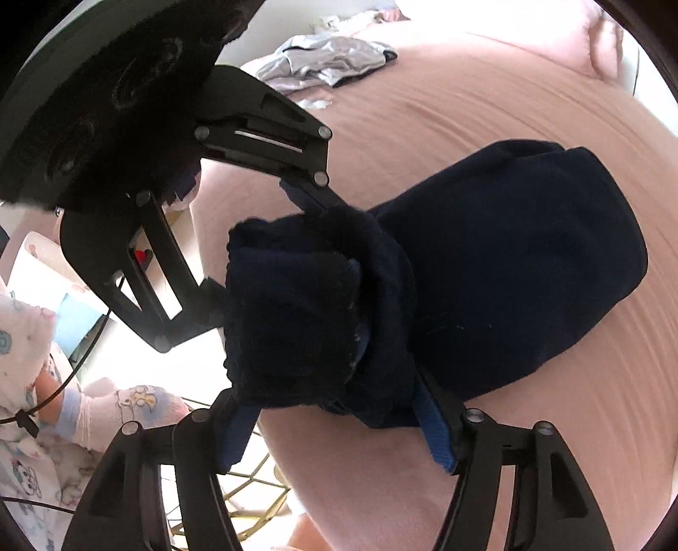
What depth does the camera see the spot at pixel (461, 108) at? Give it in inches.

9.7 in or so.

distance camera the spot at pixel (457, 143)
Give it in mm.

Close to 217 mm.

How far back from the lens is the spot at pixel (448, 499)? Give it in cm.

Looks like 10.3 cm.

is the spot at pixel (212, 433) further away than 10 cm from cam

Nope.

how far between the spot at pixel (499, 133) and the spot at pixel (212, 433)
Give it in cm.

Roughly 34.8 cm.

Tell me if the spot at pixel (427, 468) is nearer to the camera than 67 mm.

Nope.

